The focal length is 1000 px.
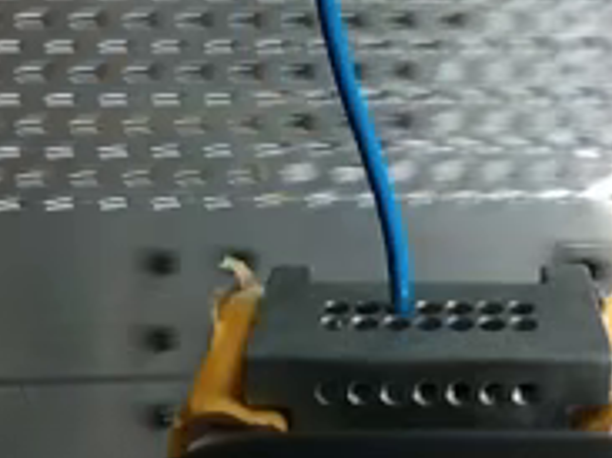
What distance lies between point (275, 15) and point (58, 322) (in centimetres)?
14.6

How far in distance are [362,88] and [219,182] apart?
0.067 meters

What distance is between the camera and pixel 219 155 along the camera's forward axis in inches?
15.70

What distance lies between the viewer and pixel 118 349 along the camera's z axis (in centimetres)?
40.6

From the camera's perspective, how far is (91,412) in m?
0.409

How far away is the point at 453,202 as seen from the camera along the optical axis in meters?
0.397

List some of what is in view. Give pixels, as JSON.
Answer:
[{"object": "blue cable", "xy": [339, 45]}, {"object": "dark connector", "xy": [419, 319]}]

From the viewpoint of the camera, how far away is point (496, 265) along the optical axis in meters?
0.400

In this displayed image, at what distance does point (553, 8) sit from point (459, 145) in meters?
0.066

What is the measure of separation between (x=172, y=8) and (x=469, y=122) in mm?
124

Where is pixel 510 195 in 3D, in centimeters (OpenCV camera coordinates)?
(8.1, -1.3, 39.7)

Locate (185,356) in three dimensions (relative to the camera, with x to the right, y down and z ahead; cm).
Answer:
(-4.7, 5.0, 40.6)

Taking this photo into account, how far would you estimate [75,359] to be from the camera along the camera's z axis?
16.03 inches

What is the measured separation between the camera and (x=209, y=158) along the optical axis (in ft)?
1.306

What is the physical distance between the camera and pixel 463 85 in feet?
1.288
